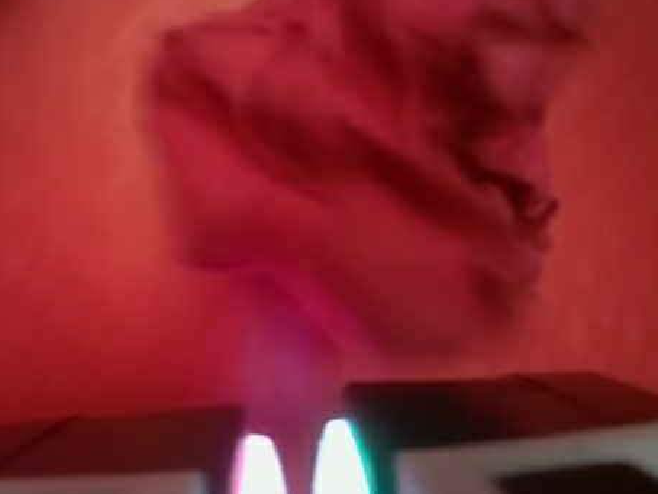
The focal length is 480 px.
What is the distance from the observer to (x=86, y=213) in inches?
2.97

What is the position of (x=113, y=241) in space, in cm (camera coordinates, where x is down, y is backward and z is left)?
(-0.1, -7.6, 3.5)

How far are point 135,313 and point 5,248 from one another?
0.024 m

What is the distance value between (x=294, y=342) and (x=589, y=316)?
2.20 inches

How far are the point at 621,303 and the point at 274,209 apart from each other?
0.068 m

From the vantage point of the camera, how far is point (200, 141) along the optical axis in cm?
7.8

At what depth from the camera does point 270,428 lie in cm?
8.0

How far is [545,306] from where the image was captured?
0.293 feet

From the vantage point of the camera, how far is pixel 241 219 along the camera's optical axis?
0.079 metres

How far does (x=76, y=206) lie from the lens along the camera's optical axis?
75mm

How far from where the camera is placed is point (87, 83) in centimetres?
7.5

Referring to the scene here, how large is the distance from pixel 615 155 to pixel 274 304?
0.228 feet

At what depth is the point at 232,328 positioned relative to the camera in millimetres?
79

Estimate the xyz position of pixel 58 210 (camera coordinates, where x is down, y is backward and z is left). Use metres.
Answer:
(-0.006, -0.075, 0.044)

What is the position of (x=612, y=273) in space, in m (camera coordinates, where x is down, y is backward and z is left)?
(0.005, -0.091, -0.054)

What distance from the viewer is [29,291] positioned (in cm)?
7.4

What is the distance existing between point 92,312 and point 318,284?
38 mm

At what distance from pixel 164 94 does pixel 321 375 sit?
2.11 inches
